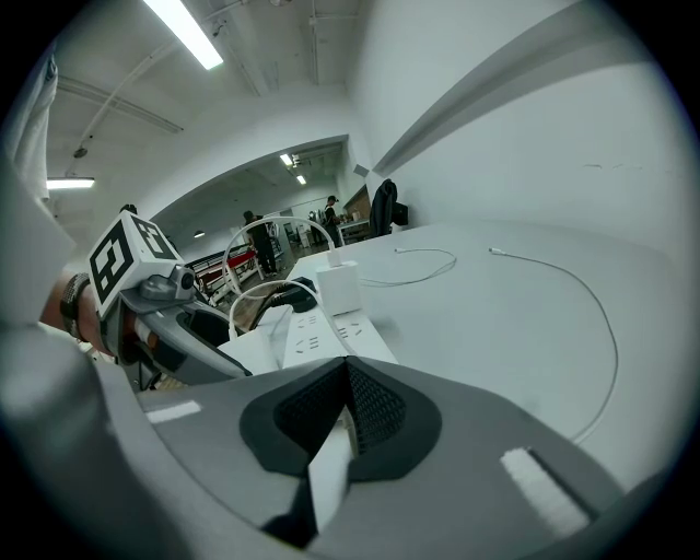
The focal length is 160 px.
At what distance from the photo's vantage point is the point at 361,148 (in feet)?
7.184

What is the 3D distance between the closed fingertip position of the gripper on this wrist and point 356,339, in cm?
4.3

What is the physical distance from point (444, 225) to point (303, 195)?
4.899 m

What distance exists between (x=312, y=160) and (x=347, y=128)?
2.720m

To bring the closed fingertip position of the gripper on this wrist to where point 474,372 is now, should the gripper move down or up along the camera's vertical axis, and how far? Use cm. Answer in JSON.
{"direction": "down", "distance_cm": 2.6}

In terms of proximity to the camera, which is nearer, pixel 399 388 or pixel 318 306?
pixel 399 388

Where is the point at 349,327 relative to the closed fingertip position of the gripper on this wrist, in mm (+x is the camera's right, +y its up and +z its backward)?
(8, 3, -57)

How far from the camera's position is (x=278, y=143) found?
2.047 m

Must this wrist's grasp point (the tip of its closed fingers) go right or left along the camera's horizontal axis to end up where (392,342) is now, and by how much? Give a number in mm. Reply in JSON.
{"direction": "right", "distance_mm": 55}

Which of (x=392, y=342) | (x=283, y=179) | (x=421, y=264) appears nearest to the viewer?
(x=392, y=342)

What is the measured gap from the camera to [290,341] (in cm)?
16.3

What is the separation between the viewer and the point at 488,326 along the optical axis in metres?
0.146

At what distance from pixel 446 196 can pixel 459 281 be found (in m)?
1.269

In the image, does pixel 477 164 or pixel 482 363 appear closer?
pixel 482 363

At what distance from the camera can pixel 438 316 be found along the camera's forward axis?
0.189 meters

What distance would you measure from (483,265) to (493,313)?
16.0cm

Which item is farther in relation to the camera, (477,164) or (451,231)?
(477,164)

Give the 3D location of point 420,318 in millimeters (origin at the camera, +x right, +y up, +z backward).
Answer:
(91, -50, -195)

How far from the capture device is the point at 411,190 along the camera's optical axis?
1661 mm

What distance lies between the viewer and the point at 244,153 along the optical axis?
201.8cm

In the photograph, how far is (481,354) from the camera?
12.0cm

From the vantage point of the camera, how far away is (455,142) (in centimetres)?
82.0

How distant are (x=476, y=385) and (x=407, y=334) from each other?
0.292 ft

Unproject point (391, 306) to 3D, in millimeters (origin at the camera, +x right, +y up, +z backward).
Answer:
(63, -41, -237)

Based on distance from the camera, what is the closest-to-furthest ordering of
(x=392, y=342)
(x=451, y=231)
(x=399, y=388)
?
(x=399, y=388)
(x=392, y=342)
(x=451, y=231)

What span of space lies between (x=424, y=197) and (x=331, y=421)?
181.0 cm

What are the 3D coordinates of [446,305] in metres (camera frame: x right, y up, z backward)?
(0.132, -0.036, -0.202)
